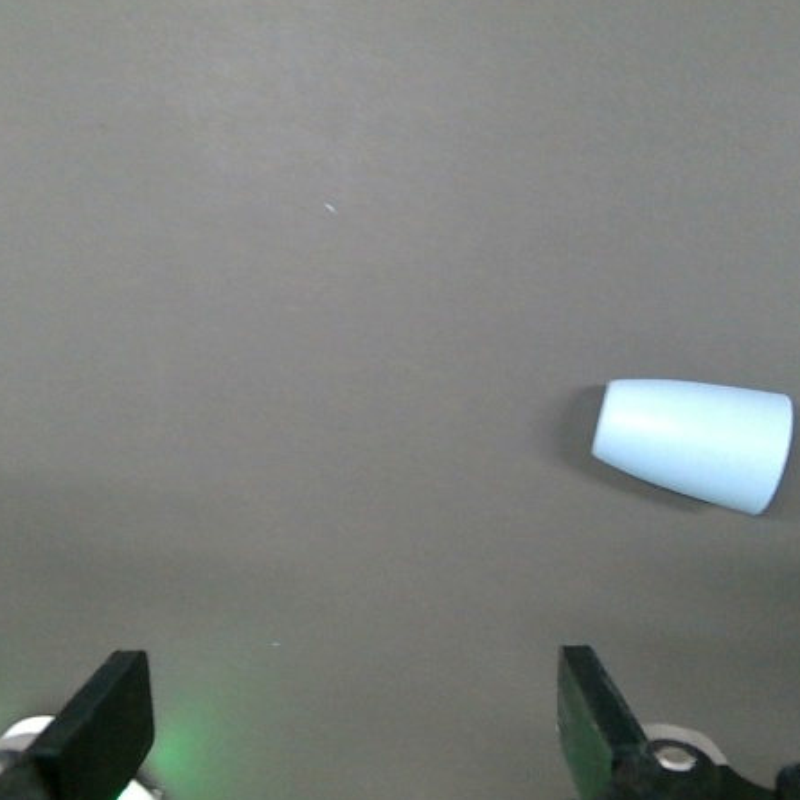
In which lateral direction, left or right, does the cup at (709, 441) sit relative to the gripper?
right
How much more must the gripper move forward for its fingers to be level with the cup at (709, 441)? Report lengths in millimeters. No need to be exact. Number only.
258
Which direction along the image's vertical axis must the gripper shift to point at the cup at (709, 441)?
up
